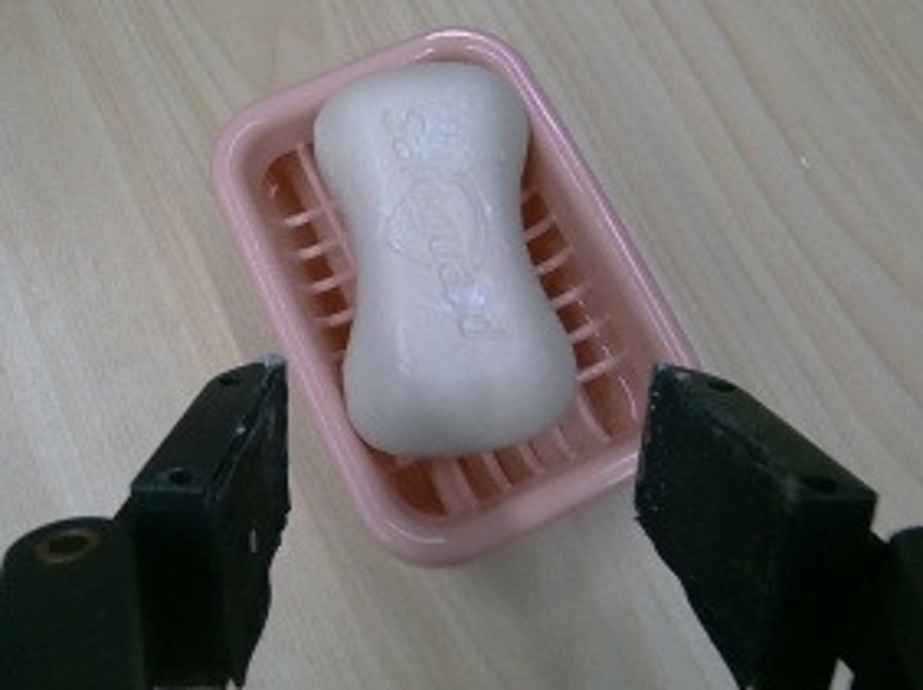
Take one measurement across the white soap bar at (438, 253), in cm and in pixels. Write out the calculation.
Real span ≈ 8.9 cm
Edges: (407, 66), (471, 450)
Span in the image = sqrt((471 - 407)^2 + (450 - 66)^2) = 389 px
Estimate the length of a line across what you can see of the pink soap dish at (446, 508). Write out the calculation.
Real span ≈ 12.0 cm
Edges: (342, 68), (564, 510)
Span in the image = sqrt((564 - 342)^2 + (510 - 68)^2) = 495 px
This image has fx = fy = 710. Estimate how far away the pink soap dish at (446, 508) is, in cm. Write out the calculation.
Depth = focal length * real span / span in the image = 710 * 12.0 / 495 = 17.2 cm
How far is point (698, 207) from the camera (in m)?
0.21
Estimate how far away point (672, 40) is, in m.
0.22
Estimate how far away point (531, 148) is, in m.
0.18
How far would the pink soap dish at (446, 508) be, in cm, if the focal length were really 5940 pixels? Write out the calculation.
Depth = focal length * real span / span in the image = 5940 * 12.0 / 495 = 144.0 cm
